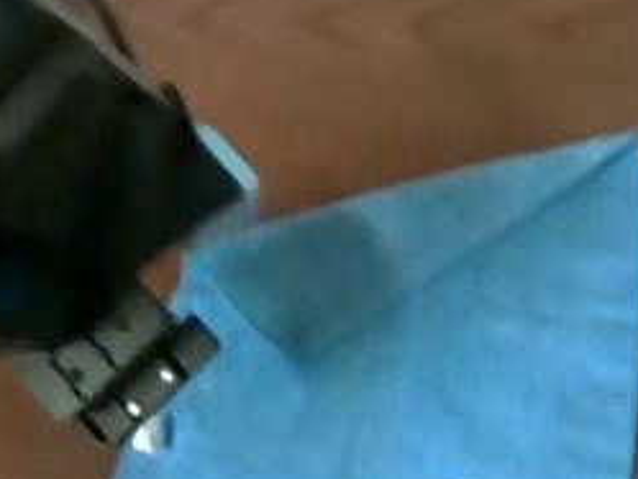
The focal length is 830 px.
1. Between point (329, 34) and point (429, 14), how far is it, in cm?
roughly 8.2 cm
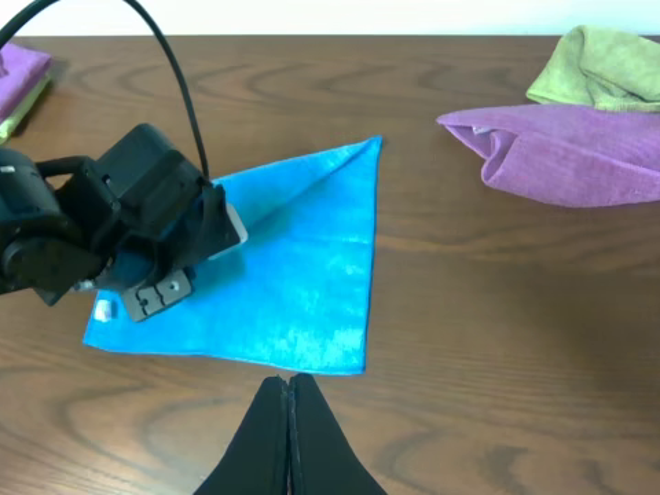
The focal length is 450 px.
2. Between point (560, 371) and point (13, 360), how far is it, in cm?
roughly 56.4 cm
